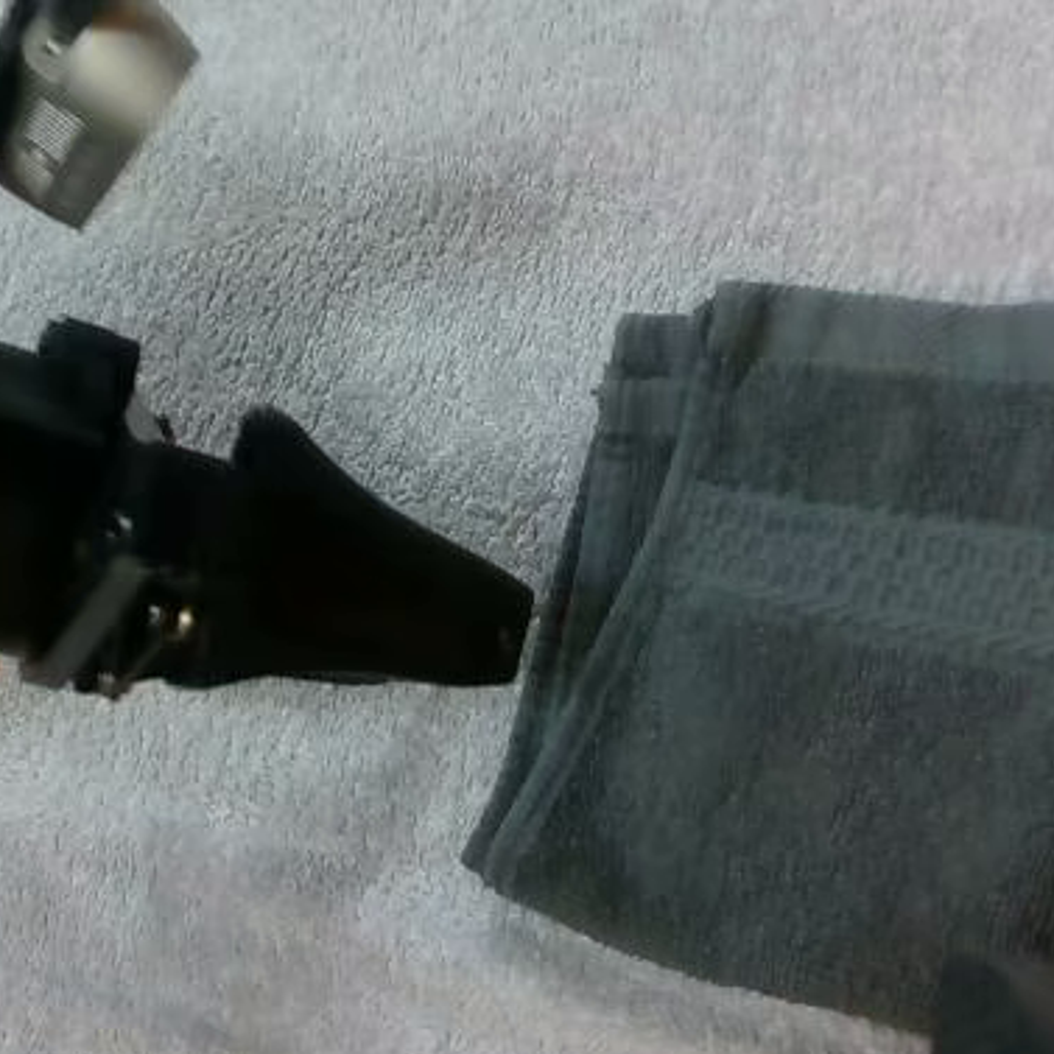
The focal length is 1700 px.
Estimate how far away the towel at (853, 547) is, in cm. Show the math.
Real size ≈ 16.8 cm
Endpoints: (829, 1008), (867, 294)
Size in the image = √((867 - 829)² + (1008 - 294)²) = 715 px
Distance = focal length · real size / size in the image = 1700 · 16.8 / 715 = 39.9 cm
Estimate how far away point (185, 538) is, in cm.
30.6
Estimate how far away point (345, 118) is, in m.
0.495
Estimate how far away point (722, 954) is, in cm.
38.3
